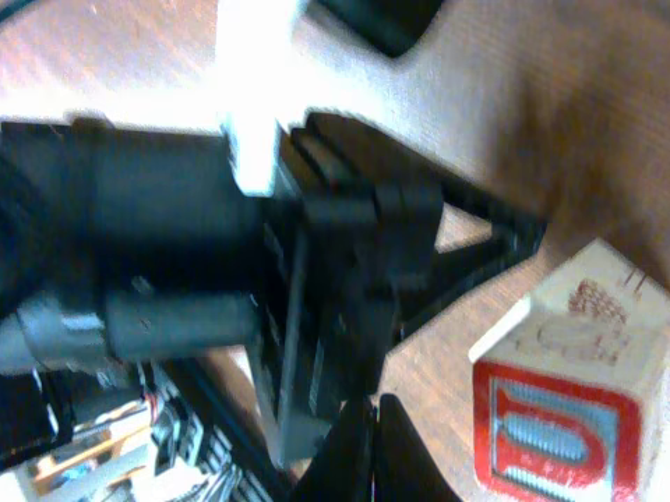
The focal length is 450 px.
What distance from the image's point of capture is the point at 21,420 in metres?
0.309

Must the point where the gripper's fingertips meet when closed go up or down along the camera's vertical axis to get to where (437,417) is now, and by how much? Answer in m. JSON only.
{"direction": "down", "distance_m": 0.047}

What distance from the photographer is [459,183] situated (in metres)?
0.121

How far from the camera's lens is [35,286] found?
9.4 cm

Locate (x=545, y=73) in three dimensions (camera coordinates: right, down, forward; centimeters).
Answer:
(7.3, -6.1, 15.0)

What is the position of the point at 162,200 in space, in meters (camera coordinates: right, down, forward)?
(-0.037, -0.011, 0.100)

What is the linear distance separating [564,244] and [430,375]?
9.2cm

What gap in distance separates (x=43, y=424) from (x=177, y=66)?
10.11 inches

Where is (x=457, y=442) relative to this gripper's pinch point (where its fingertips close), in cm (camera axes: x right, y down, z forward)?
(5.1, 5.7, 11.8)

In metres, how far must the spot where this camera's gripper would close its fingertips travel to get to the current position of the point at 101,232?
0.067

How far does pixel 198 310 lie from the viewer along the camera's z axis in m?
0.104

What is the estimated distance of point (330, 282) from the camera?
84 millimetres

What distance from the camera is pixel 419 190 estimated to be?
0.085 meters

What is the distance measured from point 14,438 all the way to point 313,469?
1.061ft

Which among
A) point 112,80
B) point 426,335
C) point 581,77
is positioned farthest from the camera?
point 112,80

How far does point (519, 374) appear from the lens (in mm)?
95

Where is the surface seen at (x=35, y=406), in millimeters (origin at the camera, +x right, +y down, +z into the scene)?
(-200, 105, 318)

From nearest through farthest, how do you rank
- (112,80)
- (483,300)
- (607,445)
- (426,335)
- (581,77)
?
(607,445) < (581,77) < (483,300) < (426,335) < (112,80)

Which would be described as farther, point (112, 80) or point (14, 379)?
point (112, 80)

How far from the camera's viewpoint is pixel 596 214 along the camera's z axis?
147 millimetres

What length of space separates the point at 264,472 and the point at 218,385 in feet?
0.251

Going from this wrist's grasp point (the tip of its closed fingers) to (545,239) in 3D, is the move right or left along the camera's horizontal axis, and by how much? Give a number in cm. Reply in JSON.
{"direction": "right", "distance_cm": 7.1}

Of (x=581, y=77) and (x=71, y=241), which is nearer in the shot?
(x=71, y=241)

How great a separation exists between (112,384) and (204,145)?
322 mm

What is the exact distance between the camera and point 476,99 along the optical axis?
0.170 metres

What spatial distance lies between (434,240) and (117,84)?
374mm

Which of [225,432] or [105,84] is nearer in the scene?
[225,432]
